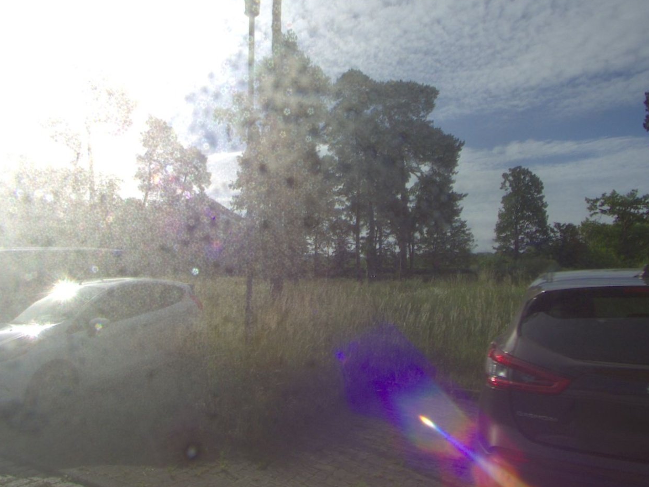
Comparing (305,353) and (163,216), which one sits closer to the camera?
(305,353)

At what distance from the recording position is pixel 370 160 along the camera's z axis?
1919 inches

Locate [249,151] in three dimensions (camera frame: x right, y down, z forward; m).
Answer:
(-0.98, -1.15, 6.65)

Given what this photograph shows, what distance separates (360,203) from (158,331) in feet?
177

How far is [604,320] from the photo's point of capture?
304cm

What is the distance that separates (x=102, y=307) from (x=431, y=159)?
150 ft

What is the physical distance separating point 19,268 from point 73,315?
2.60 metres

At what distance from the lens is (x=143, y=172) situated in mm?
68887

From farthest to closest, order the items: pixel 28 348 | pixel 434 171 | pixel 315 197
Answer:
pixel 315 197 > pixel 434 171 > pixel 28 348

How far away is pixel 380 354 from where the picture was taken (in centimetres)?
775

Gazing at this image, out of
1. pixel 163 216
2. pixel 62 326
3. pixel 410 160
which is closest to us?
pixel 62 326

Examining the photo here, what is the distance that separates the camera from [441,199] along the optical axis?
47314 mm

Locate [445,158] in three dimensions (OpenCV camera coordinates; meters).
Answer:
(10.45, -7.15, 47.06)

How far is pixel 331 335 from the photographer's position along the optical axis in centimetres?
725

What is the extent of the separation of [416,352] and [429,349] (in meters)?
0.45

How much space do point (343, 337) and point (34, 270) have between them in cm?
507

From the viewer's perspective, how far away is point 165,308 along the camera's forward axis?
733 cm

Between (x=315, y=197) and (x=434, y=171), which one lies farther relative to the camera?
(x=315, y=197)

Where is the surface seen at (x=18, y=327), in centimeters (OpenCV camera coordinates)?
(-365, 95, 577)

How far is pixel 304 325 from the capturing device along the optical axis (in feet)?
22.0

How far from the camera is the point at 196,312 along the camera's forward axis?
7902 mm

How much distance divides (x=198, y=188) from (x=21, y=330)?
63114 mm

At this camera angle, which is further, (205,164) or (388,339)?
(205,164)
